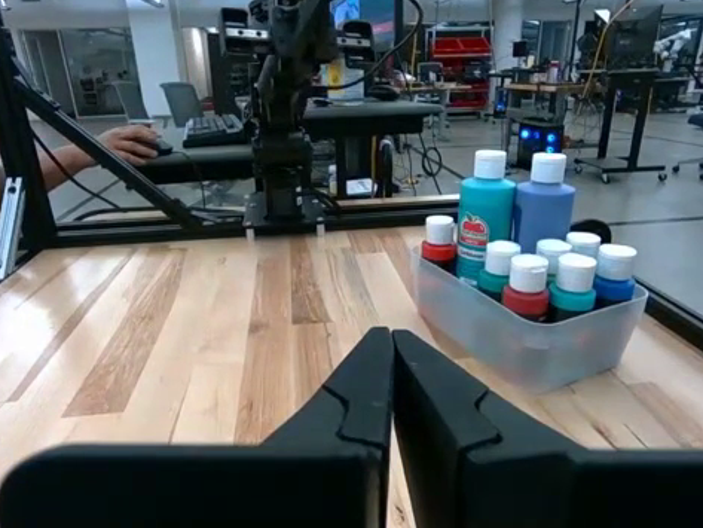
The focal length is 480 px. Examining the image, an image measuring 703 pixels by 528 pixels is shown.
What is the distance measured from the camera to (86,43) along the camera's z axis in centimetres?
400.3

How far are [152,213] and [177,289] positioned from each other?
0.309 m

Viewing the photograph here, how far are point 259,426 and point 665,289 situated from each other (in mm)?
2629

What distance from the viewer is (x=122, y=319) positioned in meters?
0.486

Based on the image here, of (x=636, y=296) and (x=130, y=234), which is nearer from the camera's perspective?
(x=636, y=296)

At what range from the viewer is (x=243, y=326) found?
47.2 cm

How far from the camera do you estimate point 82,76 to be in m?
4.086

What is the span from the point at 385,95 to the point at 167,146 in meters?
0.601

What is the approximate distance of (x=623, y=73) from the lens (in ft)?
13.493

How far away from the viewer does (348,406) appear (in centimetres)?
6.8

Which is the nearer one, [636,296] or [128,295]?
[636,296]

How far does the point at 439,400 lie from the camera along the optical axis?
71 millimetres

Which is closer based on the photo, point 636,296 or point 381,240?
point 636,296

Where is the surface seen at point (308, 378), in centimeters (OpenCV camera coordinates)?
(-3.5, 9.3, 39.3)

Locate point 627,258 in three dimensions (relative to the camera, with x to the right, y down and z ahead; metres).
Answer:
(0.216, -0.005, 0.377)

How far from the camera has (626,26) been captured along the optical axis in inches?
160.65

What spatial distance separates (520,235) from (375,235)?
0.301 metres

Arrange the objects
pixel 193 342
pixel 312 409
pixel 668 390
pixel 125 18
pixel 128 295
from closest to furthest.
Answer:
1. pixel 312 409
2. pixel 668 390
3. pixel 193 342
4. pixel 128 295
5. pixel 125 18

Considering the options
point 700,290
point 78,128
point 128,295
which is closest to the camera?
point 128,295

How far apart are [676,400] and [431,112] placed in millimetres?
986

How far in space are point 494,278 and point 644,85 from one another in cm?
476.2

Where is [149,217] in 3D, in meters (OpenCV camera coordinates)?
(-0.330, -0.075, 0.782)

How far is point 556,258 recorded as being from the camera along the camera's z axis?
38.9 centimetres
